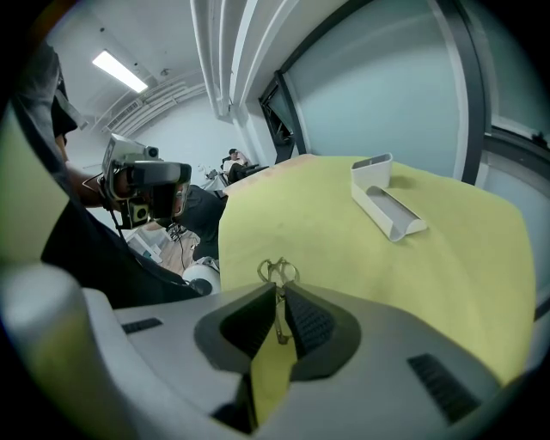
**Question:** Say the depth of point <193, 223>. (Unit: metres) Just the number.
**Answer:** 0.925

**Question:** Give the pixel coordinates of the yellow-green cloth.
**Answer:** <344, 250>

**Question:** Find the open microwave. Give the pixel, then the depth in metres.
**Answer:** No open microwave in view.

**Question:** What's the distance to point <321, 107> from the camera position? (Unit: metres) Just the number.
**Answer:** 1.016

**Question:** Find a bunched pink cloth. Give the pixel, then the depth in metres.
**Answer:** Not visible.

